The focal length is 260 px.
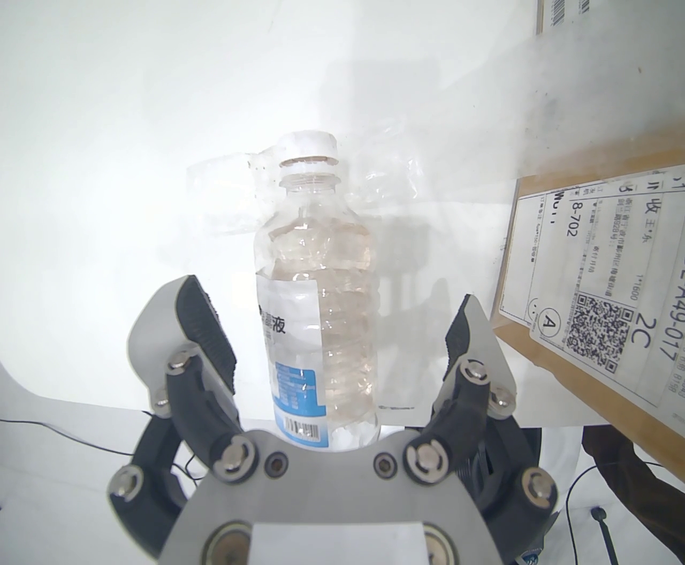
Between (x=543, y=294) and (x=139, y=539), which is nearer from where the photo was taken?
(x=139, y=539)

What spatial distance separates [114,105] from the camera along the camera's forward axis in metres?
0.152

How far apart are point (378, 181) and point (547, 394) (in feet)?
0.705

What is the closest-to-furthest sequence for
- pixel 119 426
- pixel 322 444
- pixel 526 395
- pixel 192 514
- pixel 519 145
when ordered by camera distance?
pixel 192 514
pixel 322 444
pixel 519 145
pixel 526 395
pixel 119 426

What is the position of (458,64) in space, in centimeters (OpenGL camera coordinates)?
(7.4, 13.0, -14.2)

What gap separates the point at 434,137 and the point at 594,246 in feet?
0.335

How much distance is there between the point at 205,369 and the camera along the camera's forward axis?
8.6 centimetres

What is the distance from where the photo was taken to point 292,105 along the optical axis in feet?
0.492

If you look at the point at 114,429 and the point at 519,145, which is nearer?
the point at 519,145

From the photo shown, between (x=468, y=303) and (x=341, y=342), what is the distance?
0.062 metres

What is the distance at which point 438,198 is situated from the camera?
0.161m

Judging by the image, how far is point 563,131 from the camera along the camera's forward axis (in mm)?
139

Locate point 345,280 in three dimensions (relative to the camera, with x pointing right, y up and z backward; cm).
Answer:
(0.6, 0.2, -11.7)

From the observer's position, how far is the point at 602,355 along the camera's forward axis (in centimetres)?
9.8

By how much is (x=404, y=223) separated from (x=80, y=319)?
259 mm

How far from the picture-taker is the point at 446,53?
140mm

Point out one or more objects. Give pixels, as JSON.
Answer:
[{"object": "clear plastic bottle", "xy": [315, 321]}]

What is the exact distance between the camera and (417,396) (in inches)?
7.77
